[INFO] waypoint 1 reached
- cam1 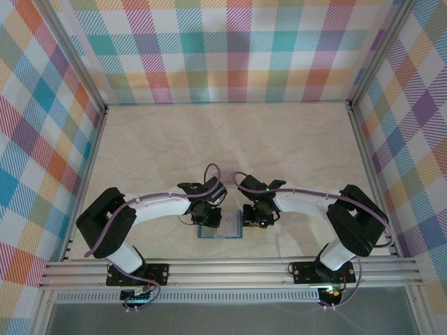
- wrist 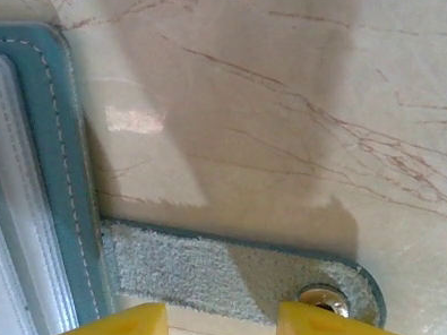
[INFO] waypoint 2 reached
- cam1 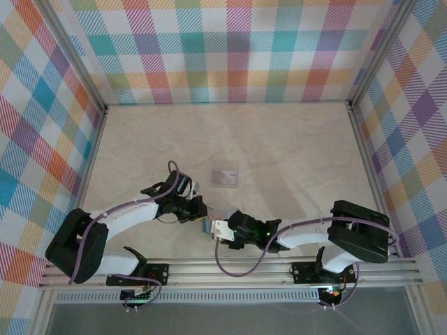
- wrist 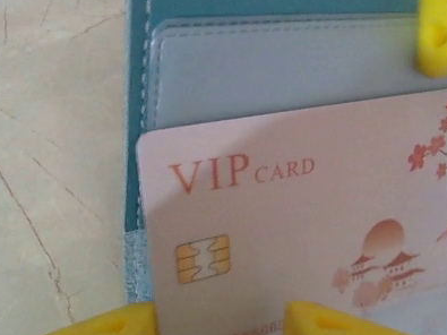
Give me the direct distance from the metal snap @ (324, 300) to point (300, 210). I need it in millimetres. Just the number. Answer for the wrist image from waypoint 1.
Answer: 21
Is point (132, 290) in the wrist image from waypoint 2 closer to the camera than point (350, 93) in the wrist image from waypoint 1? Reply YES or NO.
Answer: NO.
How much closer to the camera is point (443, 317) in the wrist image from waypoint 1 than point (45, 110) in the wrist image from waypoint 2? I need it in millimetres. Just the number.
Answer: 24
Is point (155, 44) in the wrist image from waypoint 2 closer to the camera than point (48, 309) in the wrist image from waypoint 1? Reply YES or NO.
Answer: YES.
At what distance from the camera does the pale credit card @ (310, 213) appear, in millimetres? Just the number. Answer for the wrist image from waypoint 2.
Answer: 100
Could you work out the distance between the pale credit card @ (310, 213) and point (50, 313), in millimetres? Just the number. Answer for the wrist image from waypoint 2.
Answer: 64
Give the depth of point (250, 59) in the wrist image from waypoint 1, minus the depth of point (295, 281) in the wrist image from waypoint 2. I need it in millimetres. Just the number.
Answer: -33
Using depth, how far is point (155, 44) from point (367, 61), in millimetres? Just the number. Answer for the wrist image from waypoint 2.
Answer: 43
